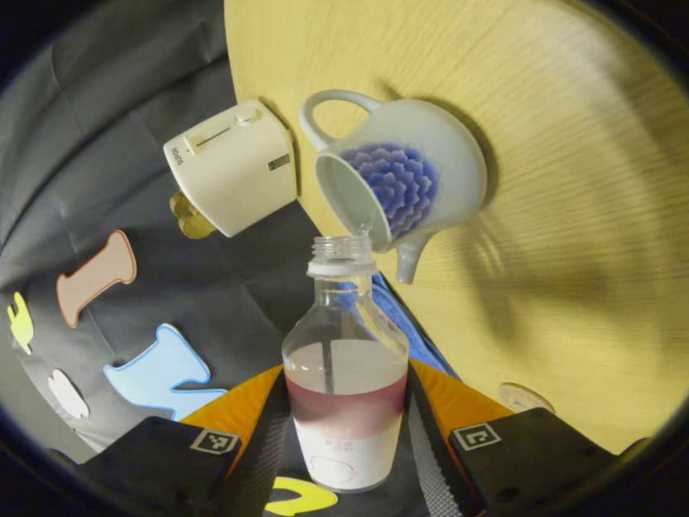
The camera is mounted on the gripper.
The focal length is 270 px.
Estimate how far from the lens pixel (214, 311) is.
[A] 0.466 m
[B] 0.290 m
A

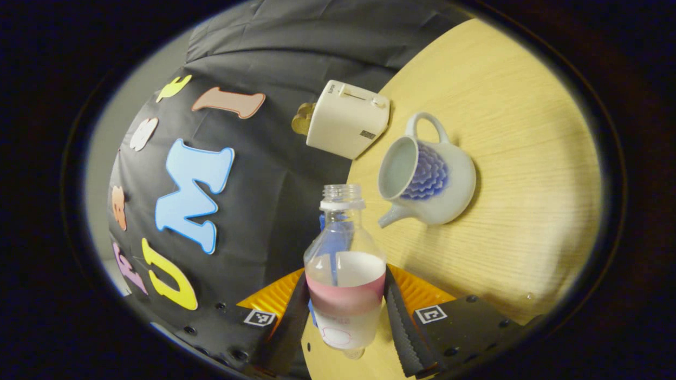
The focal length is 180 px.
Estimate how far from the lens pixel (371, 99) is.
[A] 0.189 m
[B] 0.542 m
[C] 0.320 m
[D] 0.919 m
C

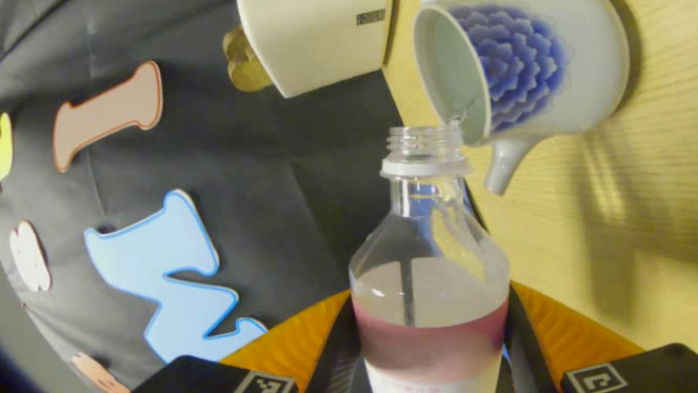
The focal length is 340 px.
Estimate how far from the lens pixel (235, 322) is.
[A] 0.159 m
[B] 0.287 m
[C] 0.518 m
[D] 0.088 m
C

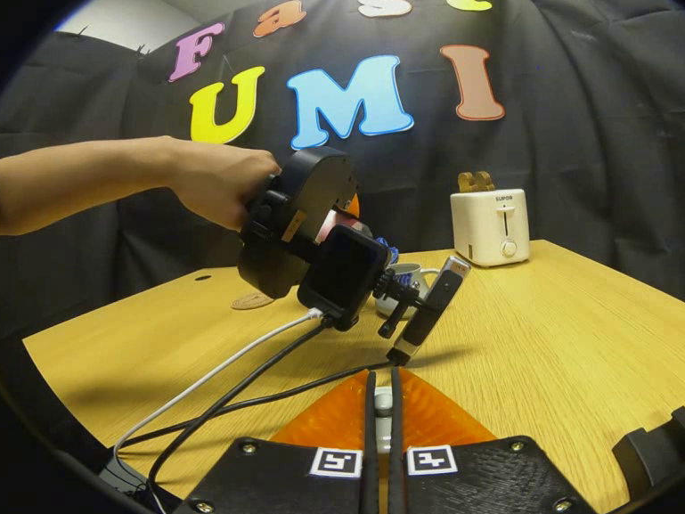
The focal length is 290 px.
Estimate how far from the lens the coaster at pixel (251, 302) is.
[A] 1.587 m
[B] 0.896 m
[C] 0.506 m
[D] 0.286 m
C

